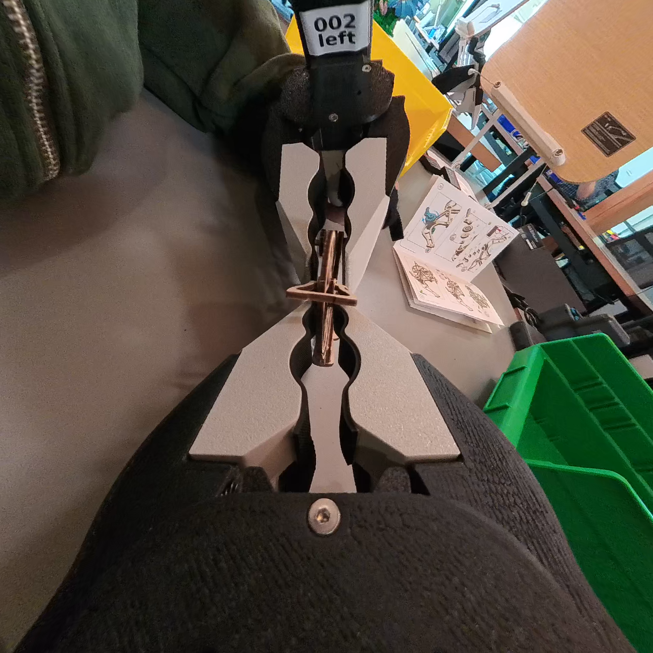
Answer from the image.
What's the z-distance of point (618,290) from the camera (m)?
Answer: About 1.436m.
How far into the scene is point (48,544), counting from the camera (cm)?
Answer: About 9.5cm.
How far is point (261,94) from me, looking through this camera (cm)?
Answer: About 21.4cm.
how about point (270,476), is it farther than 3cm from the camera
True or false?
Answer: True.
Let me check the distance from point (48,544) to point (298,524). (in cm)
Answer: About 11.0cm.
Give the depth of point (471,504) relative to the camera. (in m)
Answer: About 0.055m.
